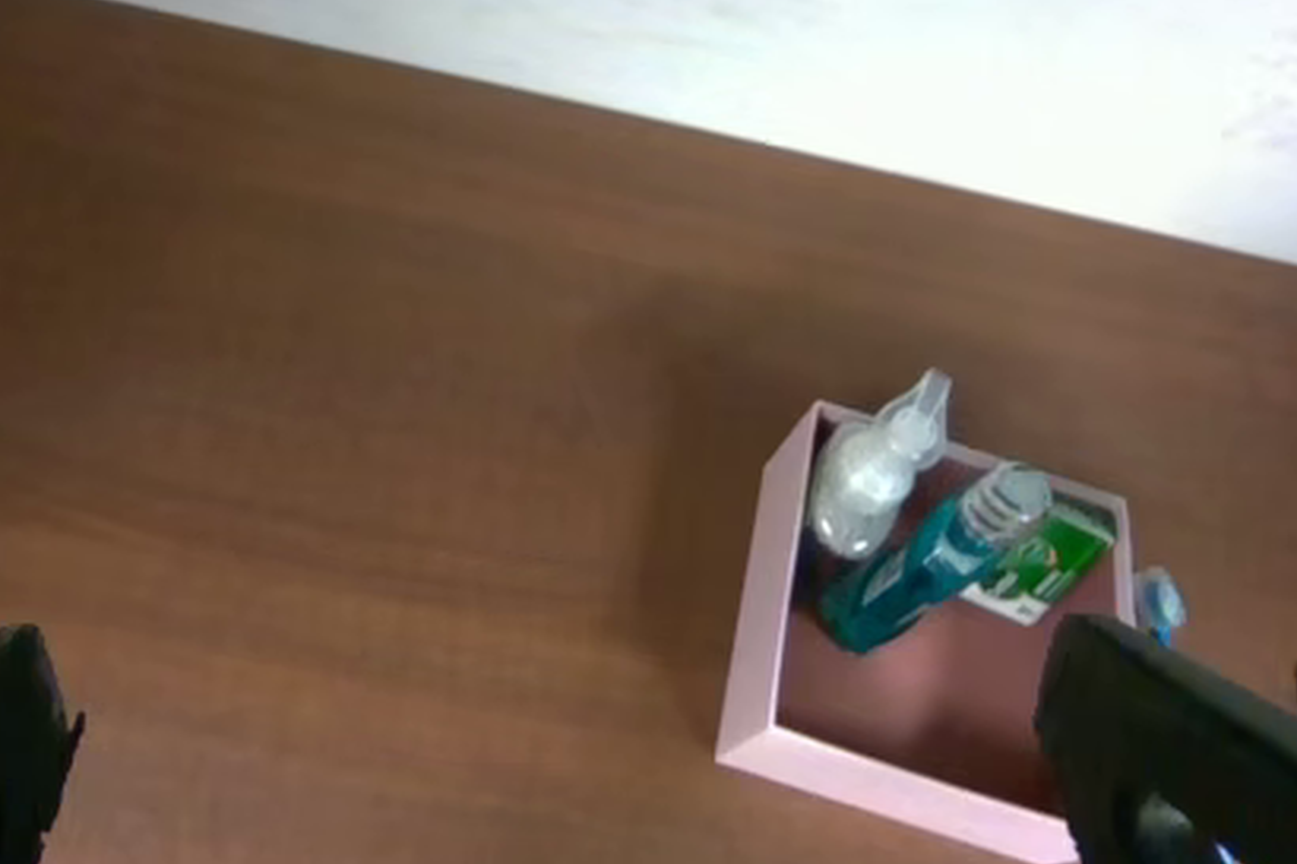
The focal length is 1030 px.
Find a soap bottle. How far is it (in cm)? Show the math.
Pixel: (884, 450)
Edges: (820, 547), (933, 371)
Apparent size = √((933 - 820)² + (547 - 371)²) = 209 px
Actual size ≈ 11.0 cm
Distance = focal length × actual size / apparent size = 1030 × 11.0 / 209 = 54.2 cm
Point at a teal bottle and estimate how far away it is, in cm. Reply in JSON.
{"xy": [982, 520], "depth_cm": 49.7}
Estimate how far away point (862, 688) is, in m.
0.602
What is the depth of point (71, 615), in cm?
55.3
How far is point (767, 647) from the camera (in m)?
0.533
